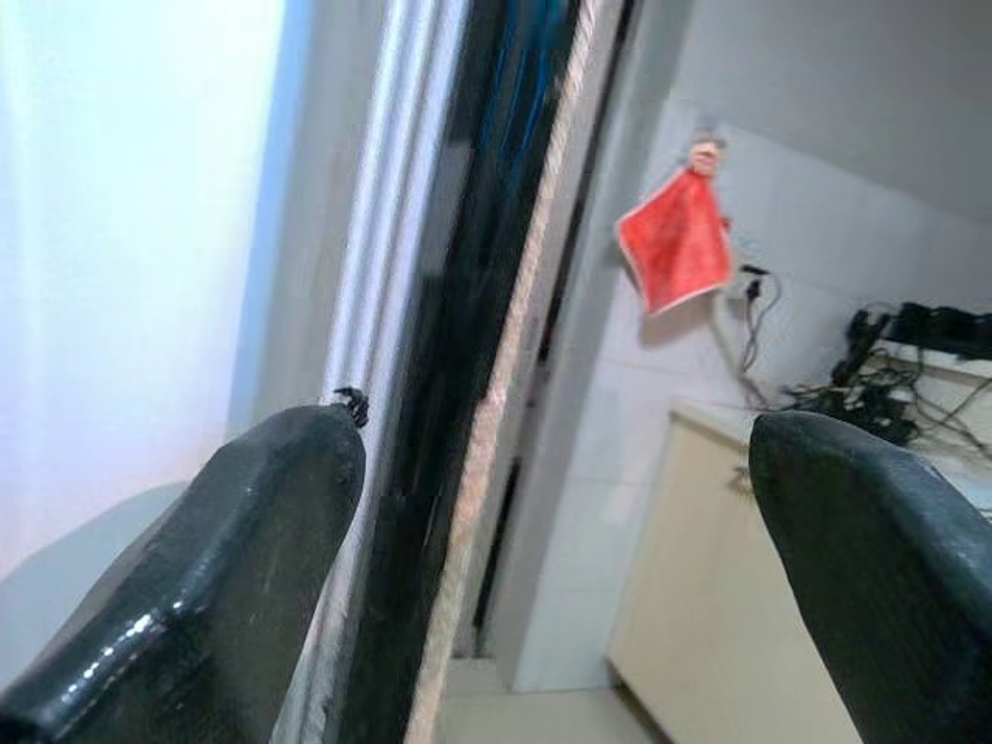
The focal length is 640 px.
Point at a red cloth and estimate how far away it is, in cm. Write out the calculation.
Location: (673, 239)
Endpoints: (657, 193), (697, 296)
Span in the image = sqrt((697 - 657)**2 + (296 - 193)**2) = 110 px
Real span ~ 16.5 cm
Distance from the camera = focal length * real span / span in the image = 640 * 16.5 / 110 = 96.0 cm
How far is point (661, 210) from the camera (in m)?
0.951
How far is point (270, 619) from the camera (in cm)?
7.0
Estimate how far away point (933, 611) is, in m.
0.063
